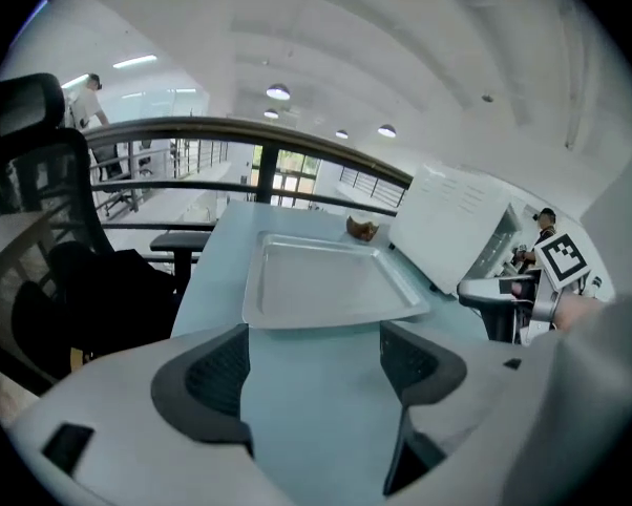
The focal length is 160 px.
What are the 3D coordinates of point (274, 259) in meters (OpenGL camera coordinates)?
(-0.076, -0.013, -0.286)

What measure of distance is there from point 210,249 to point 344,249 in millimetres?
286

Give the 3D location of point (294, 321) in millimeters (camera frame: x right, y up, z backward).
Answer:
(-26, -82, -179)

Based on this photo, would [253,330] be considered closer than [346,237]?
Yes

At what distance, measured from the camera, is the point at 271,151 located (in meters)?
0.494

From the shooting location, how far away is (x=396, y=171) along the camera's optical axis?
0.679 metres

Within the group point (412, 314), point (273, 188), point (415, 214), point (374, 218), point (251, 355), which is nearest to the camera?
point (251, 355)

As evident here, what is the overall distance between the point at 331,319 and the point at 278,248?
184mm

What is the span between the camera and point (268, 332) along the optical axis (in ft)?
0.570

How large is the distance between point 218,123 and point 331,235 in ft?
1.688

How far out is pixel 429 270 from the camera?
0.334 meters

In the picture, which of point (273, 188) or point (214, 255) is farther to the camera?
point (273, 188)

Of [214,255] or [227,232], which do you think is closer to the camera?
[214,255]

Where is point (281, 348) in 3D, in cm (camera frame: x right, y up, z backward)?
(-3.9, -10.7, -16.3)

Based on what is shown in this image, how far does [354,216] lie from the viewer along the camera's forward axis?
0.445 meters

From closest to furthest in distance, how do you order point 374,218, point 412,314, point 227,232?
point 412,314
point 227,232
point 374,218

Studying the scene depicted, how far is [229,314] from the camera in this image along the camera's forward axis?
177mm

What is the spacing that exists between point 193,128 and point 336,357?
0.691 metres

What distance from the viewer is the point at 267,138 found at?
456 mm

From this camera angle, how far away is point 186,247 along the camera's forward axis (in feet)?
1.273

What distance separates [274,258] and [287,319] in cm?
13.6

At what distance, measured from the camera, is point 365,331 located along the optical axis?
0.679ft

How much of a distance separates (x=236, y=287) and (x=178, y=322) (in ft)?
0.295
